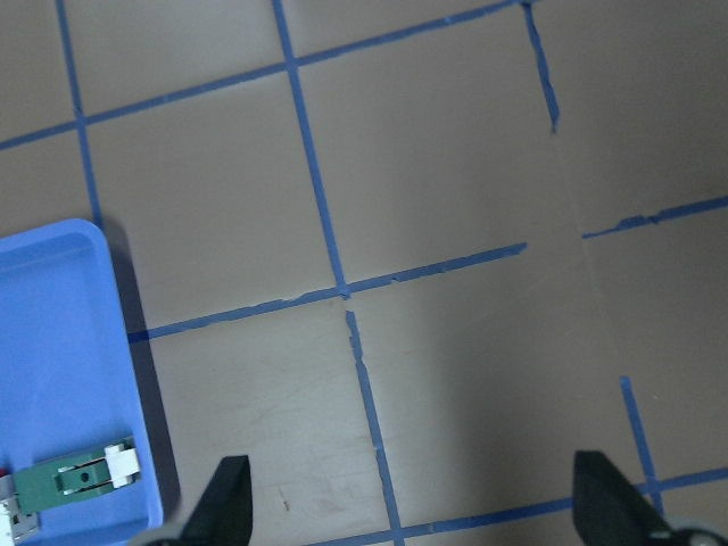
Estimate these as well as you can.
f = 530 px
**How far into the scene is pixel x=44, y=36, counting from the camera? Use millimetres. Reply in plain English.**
The distance from the camera to pixel x=44, y=36 is 584mm.

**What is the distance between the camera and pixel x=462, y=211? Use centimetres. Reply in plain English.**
From where the picture was taken, pixel x=462, y=211 is about 51.9cm away.

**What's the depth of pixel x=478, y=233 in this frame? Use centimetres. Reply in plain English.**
Pixel x=478, y=233 appears at a camera distance of 51.6cm.

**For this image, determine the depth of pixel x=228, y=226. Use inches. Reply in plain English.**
Seen from the camera, pixel x=228, y=226 lies at a depth of 21.5in.

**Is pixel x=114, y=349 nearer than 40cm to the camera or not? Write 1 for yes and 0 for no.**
0

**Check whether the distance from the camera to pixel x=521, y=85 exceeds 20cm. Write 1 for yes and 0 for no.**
1

